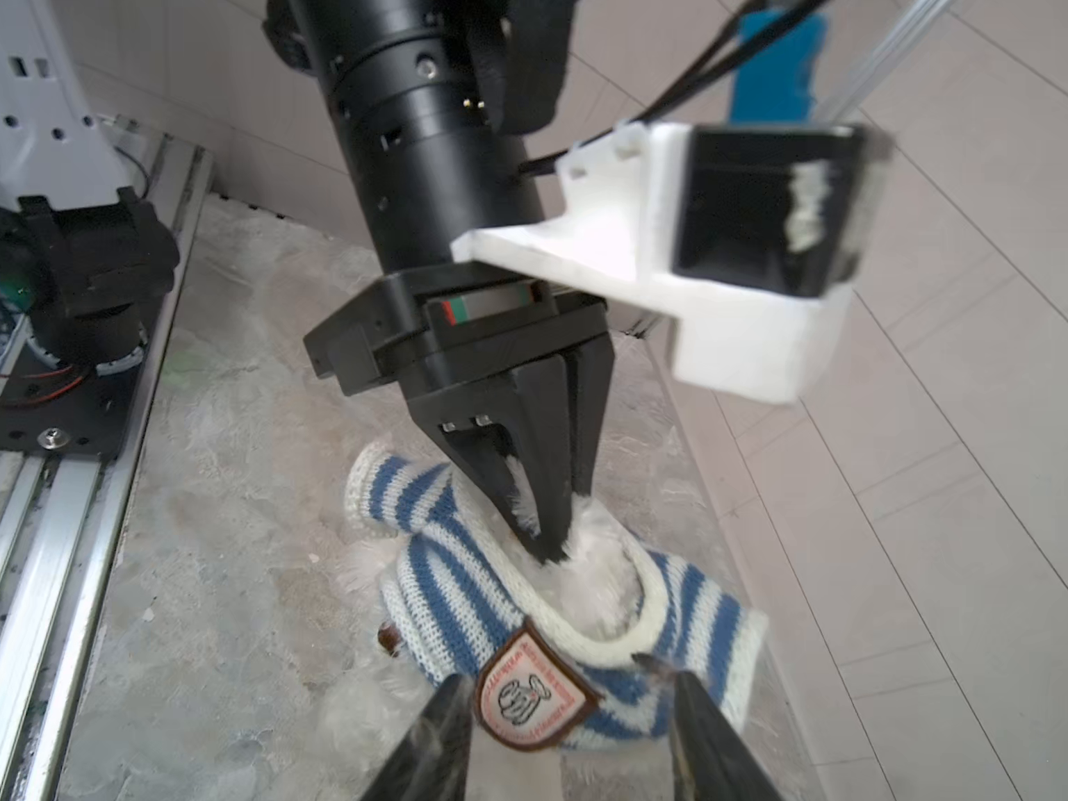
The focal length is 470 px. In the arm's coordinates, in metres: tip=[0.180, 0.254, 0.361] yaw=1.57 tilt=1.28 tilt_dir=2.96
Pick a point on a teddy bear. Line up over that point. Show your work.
Teddy bear: pixel (596, 569)
Spot straight below the gripper: below the image
Gap right in the image ≈ 0.032 m
Gap up in the image ≈ 0.048 m
Image right, in the arm's axes = (cos(yaw), sin(yaw)) = (cos(1.57), sin(1.57)) = (0.001, 1.000)
Image up, in the arm's axes = (-sin(yaw), cos(yaw)) = (-1.000, 0.001)
Move = gap right · image right + gap up · image up = 0.032 · (0.001, 1.000) + 0.048 · (-1.000, 0.001) = (-0.048, 0.032) m
New position = tip + move = (0.180, 0.254) + (-0.048, 0.032) = (0.132, 0.286) m
Distance to move = √((-0.048)² + 0.032²) = 0.058 m
Already lined up (within 0.02 m)? 0.058 ≥ 0.02, so no
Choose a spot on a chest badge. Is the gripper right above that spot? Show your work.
Chest badge: pixel (530, 695)
Spot straight below the gripper: below the image
Gap right in the image ≈ 0.020 m
Gap up in the image ≈ 0.016 m
Image right, in the arm's axes = (cos(yaw), sin(yaw)) = (cos(1.57), sin(1.57)) = (0.001, 1.000)
Image up, in the arm's axes = (-sin(yaw), cos(yaw)) = (-1.000, 0.001)
Move = gap right · image right + gap up · image up = 0.020 · (0.001, 1.000) + 0.016 · (-1.000, 0.001) = (-0.016, 0.020) m
New position = tip + move = (0.180, 0.254) + (-0.016, 0.020) = (0.164, 0.274) m
Distance to move = √((-0.016)² + 0.020²) = 0.026 m
Lined up (within 0.02 m)? 0.026 ≥ 0.02, so no
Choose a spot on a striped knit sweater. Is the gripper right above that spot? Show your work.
Striped knit sweater: pixel (451, 597)
Spot straight below the gripper: below the image
Gap right in the image ≈ -0.006 m
Gap up in the image ≈ 0.044 m
Image right, in the arm's axes = (cos(yaw), sin(yaw)) = (cos(1.57), sin(1.57)) = (0.001, 1.000)
Image up, in the arm's axes = (-sin(yaw), cos(yaw)) = (-1.000, 0.001)
Move = gap right · image right + gap up · image up = -0.006 · (0.001, 1.000) + 0.044 · (-1.000, 0.001) = (-0.044, -0.006) m
New position = tip + move = (0.180, 0.254) + (-0.044, -0.006) = (0.136, 0.248) m
Distance to move = √((-0.044)² + (-0.006)²) = 0.044 m
Lined up (within 0.02 m)? 0.044 ≥ 0.02, so no
